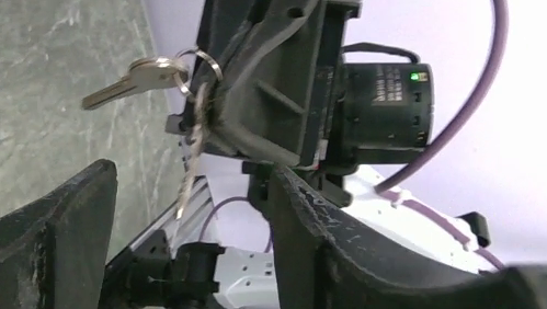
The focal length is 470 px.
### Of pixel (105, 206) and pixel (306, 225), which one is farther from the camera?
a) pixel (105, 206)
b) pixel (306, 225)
a

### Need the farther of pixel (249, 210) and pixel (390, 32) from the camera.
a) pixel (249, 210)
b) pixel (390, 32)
a

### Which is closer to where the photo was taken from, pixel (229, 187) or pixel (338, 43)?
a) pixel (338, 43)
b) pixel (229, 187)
a

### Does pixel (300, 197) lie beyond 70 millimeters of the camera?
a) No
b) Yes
b

